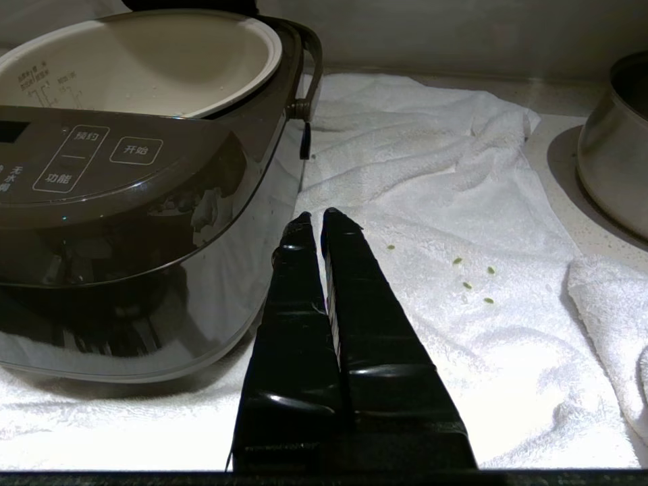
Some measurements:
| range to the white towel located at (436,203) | 49.0 cm. |
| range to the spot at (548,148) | 57.2 cm. |
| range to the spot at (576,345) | 37.1 cm. |
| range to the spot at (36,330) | 21.5 cm. |
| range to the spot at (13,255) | 16.0 cm. |
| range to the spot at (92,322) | 20.3 cm. |
